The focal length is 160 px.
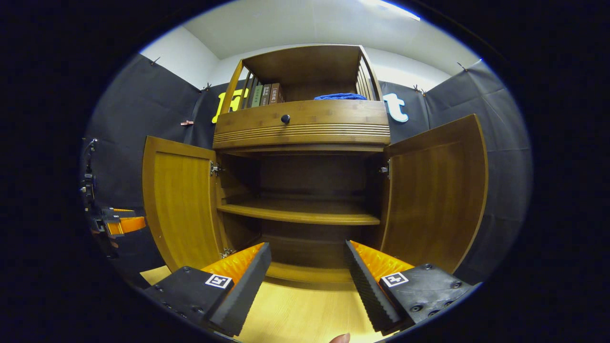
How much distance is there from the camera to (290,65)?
60.2cm

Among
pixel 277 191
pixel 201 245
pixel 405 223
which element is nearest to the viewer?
pixel 405 223

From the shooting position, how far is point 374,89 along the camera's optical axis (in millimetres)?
395

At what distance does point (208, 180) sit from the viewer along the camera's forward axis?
0.427 m

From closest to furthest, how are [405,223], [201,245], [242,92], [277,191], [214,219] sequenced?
[405,223] < [201,245] < [214,219] < [242,92] < [277,191]

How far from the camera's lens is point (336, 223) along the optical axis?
1.295 feet

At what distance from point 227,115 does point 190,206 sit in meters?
0.357

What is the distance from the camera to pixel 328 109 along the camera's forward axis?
39.0cm

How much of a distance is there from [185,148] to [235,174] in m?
0.279

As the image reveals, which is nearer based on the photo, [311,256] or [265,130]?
[265,130]

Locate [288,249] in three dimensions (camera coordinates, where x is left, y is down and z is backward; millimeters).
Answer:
(88, 422, -680)

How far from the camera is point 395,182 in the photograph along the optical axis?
0.314 m

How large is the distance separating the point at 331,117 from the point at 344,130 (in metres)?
0.055

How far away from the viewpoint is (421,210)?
8.06 inches

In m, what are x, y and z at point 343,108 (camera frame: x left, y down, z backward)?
(-0.104, -0.212, -0.383)

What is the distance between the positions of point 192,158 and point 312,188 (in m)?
0.569

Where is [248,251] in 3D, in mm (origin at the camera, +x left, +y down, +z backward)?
(54, 81, -120)

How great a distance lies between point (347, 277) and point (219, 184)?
1.982 feet

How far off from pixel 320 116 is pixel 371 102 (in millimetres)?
162

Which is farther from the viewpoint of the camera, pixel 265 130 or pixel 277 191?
pixel 277 191

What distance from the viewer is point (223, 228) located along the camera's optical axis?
1.560 ft

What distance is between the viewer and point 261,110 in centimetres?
42.1

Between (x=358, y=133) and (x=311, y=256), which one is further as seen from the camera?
(x=311, y=256)
